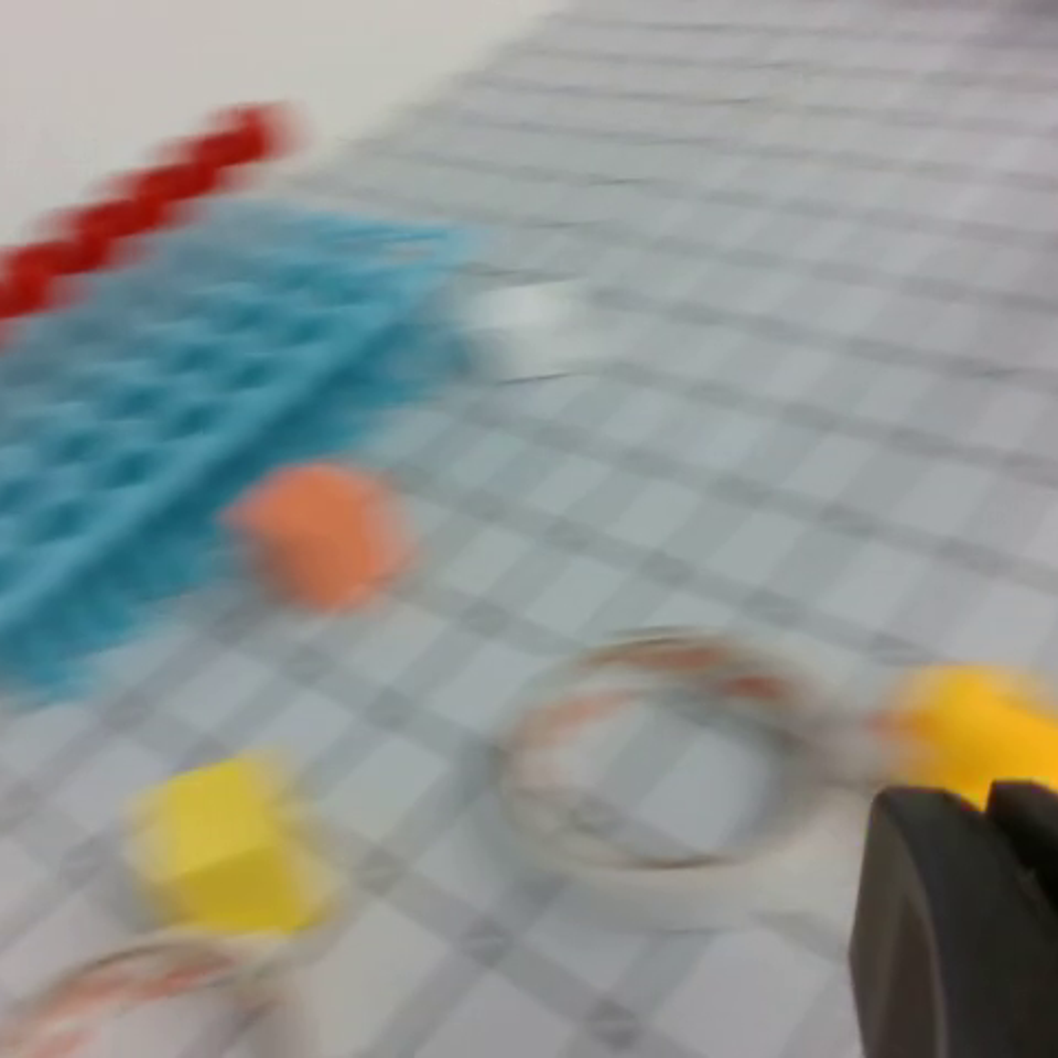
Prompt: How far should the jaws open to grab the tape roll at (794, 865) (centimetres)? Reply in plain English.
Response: The physical width of the tape roll at (794, 865) comes out to 9.2 cm.

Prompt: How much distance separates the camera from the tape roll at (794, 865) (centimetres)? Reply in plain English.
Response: Looking through the camera, the tape roll at (794, 865) is about 33.3 cm away.

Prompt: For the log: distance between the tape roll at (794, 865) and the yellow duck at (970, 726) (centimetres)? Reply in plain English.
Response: Taking depth into account, the tape roll at (794, 865) and the yellow duck at (970, 726) are 5.5 cm apart.

